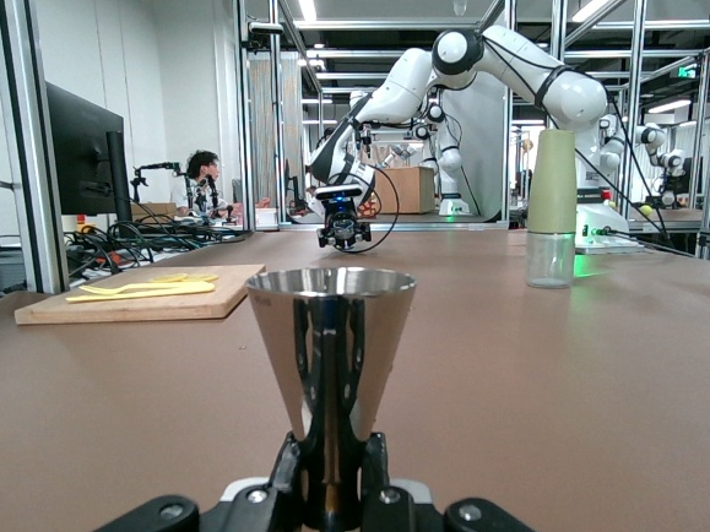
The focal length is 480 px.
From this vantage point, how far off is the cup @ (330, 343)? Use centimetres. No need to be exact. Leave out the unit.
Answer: 11
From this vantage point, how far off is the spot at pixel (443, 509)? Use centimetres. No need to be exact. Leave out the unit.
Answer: 21
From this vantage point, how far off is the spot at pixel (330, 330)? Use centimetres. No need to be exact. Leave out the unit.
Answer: 11
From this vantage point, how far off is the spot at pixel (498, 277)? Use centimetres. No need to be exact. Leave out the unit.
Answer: 81
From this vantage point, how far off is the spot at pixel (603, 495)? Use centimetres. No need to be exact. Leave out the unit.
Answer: 22
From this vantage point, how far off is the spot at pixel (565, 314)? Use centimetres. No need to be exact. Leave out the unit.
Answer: 55
